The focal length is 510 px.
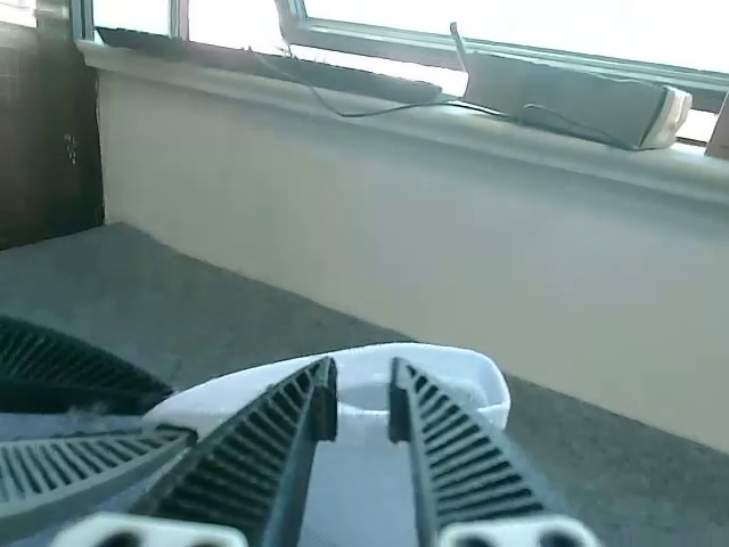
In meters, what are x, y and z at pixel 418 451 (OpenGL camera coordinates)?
(0.008, -0.034, -0.098)

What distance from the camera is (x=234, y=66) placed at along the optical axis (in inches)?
22.70

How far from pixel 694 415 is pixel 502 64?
40.3 cm

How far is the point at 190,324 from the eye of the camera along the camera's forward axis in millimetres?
574

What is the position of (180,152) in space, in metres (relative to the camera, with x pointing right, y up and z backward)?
(-0.263, 0.162, -0.687)

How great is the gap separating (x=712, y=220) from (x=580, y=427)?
0.228 meters

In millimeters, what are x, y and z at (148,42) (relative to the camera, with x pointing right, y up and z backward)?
(-274, 276, -616)

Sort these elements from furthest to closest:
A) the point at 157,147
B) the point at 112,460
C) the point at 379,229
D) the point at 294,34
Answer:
the point at 294,34 > the point at 157,147 > the point at 379,229 > the point at 112,460

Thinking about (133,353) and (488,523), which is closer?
(488,523)

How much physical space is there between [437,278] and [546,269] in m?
0.118

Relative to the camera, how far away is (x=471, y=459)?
0.094 meters

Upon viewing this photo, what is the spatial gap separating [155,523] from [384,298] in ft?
1.817

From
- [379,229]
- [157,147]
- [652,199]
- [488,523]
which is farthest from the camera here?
[157,147]

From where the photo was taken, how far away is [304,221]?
25.07 inches

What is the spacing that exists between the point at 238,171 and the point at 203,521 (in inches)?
24.45

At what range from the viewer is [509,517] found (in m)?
0.080

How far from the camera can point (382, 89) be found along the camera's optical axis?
514 mm

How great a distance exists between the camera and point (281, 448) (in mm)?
94

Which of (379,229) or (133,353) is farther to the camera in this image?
(379,229)

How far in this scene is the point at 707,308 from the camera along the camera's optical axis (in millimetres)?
488

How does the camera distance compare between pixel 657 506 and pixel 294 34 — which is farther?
pixel 294 34

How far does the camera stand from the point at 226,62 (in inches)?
22.81

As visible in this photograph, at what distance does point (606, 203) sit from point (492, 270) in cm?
13.0
